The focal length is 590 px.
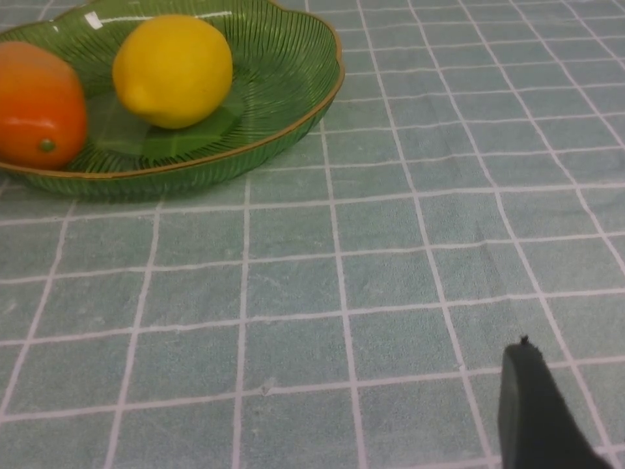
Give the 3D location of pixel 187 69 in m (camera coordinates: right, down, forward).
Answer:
(-0.075, -0.100, 0.369)

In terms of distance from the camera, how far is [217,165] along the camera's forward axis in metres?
0.33

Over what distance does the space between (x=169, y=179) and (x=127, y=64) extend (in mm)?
94

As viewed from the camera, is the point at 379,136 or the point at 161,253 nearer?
the point at 161,253

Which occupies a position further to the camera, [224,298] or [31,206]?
[31,206]

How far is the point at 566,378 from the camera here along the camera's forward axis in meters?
0.24

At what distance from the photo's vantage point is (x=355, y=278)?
0.30 meters

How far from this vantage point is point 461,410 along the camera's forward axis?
237 millimetres

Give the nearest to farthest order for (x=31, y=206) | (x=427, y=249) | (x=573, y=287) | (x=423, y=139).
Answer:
(x=573, y=287), (x=427, y=249), (x=31, y=206), (x=423, y=139)

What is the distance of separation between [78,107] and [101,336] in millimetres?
149

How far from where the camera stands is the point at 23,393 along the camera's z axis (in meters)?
0.26

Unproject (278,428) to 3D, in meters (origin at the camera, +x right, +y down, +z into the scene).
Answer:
(-0.014, 0.078, 0.237)

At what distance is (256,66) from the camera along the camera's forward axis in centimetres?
46.9

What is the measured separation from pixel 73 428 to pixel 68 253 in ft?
0.35

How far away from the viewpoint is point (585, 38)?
488mm

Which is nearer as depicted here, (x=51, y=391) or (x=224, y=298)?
(x=51, y=391)

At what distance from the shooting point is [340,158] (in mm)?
376

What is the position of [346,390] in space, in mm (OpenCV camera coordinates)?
(14, 66, 248)

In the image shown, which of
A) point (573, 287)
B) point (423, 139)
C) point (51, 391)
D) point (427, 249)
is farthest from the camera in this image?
point (423, 139)

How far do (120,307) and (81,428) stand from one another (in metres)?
0.06

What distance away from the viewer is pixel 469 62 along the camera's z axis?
467 mm

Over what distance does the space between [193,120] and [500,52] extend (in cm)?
25.7

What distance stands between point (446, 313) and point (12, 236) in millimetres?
235
